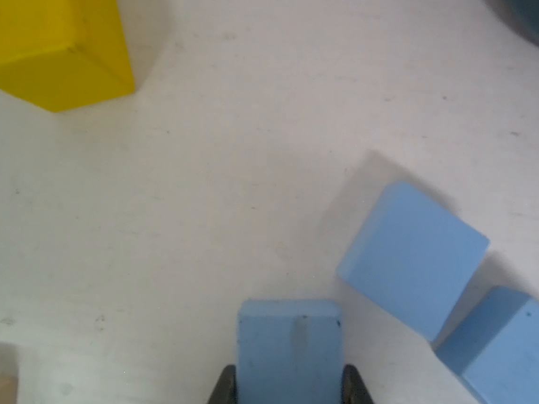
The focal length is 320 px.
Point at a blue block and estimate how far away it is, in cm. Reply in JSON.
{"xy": [415, 255], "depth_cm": 8.5}
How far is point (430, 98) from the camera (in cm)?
9.9
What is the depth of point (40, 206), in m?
0.098
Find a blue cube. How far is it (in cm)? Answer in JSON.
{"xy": [521, 365], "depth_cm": 8.5}
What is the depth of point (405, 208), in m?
0.086
